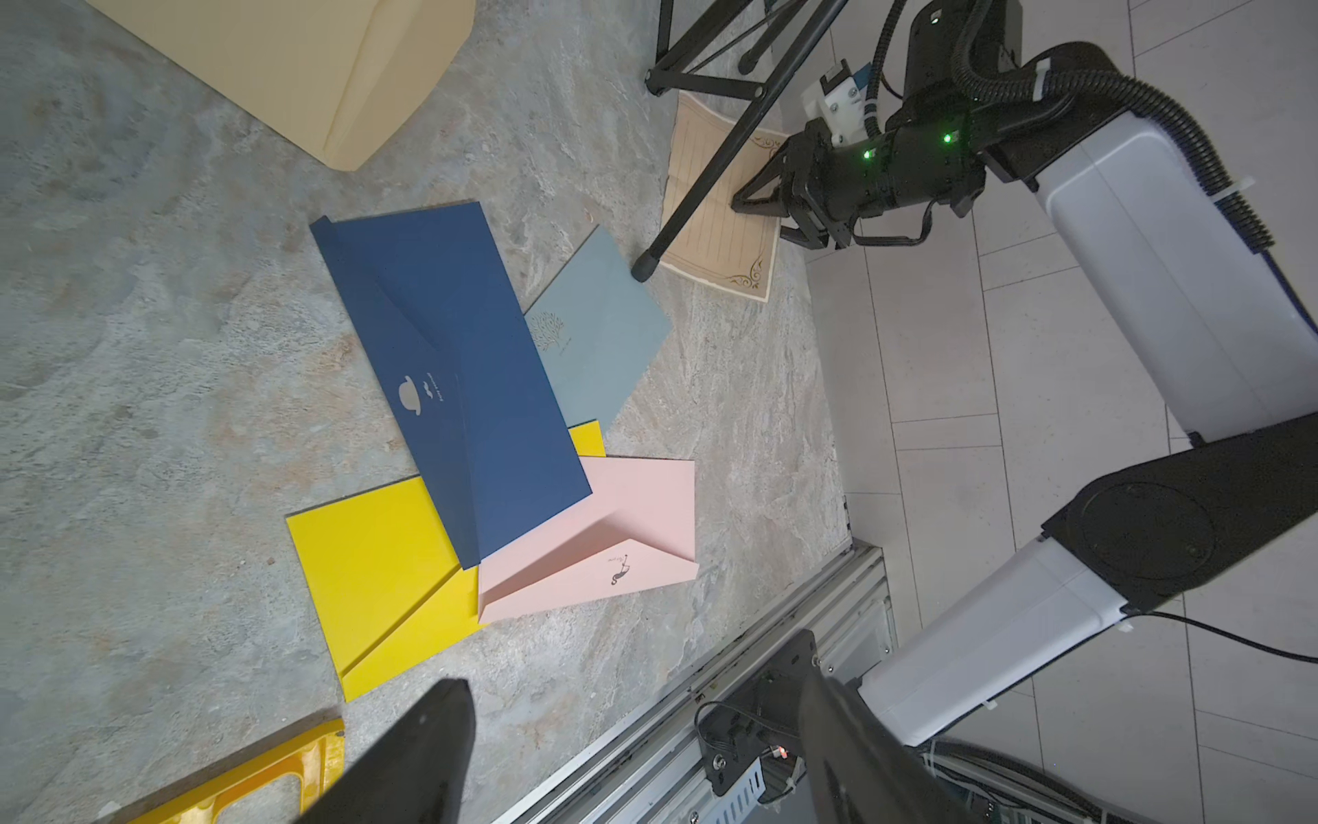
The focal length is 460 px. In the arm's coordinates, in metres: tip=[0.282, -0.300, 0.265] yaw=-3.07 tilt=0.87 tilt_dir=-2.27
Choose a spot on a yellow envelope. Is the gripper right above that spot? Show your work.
Yellow envelope: pixel (391, 585)
Spot straight below the gripper: (384, 556)
Gap right in the image: about 0.005 m
Gap up in the image: about -0.017 m
Image right, in the arm's axes = (cos(yaw), sin(yaw)) = (cos(-3.07), sin(-3.07)) = (-0.997, -0.072)
Image up, in the arm's axes = (-sin(yaw), cos(yaw)) = (0.072, -0.997)
Move = gap right * image right + gap up * image up = 0.005 * (-0.997, -0.072) + (-0.017) * (0.072, -0.997) = (-0.006, 0.017) m
Target = tip + move = (0.282, -0.300) + (-0.006, 0.017) = (0.276, -0.283) m
Distance to move = sqrt((-0.006)^2 + 0.017^2) = 0.018 m
Lined up (within 0.02 m)? 0.018 < 0.02, so yes
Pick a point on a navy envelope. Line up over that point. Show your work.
Navy envelope: pixel (419, 276)
Spot straight below the gripper: (384, 556)
Gap right in the image: about 0.009 m
Gap up in the image: about 0.172 m
Image right, in the arm's axes = (cos(yaw), sin(yaw)) = (cos(-3.07), sin(-3.07)) = (-0.997, -0.072)
Image up, in the arm's axes = (-sin(yaw), cos(yaw)) = (0.072, -0.997)
Move = gap right * image right + gap up * image up = 0.009 * (-0.997, -0.072) + 0.172 * (0.072, -0.997) = (0.003, -0.172) m
Target = tip + move = (0.282, -0.300) + (0.003, -0.172) = (0.285, -0.472) m
Distance to move = sqrt(0.003^2 + (-0.172)^2) = 0.172 m
Already lined up (within 0.02 m)? 0.172 >= 0.02, so no
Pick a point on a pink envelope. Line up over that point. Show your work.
Pink envelope: pixel (615, 544)
Spot straight below the gripper: (384, 556)
Gap right in the image: about 0.156 m
Gap up in the image: about -0.002 m
Image right, in the arm's axes = (cos(yaw), sin(yaw)) = (cos(-3.07), sin(-3.07)) = (-0.997, -0.072)
Image up, in the arm's axes = (-sin(yaw), cos(yaw)) = (0.072, -0.997)
Move = gap right * image right + gap up * image up = 0.156 * (-0.997, -0.072) + (-0.002) * (0.072, -0.997) = (-0.156, -0.009) m
Target = tip + move = (0.282, -0.300) + (-0.156, -0.009) = (0.126, -0.309) m
Distance to move = sqrt((-0.156)^2 + (-0.009)^2) = 0.156 m
Already lined up (within 0.02 m)? 0.156 >= 0.02, so no
